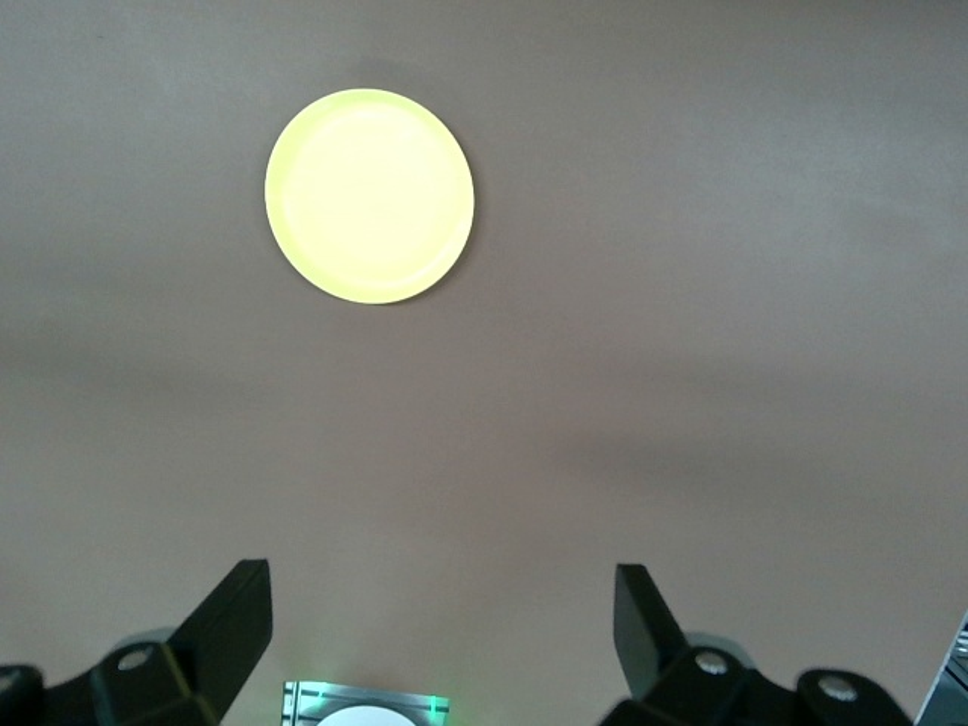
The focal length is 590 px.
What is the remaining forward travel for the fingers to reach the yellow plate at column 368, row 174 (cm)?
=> 39.2 centimeters.
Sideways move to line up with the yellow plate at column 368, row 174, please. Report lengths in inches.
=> Left: 3.7 inches.
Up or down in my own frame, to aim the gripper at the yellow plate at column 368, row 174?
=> Up.
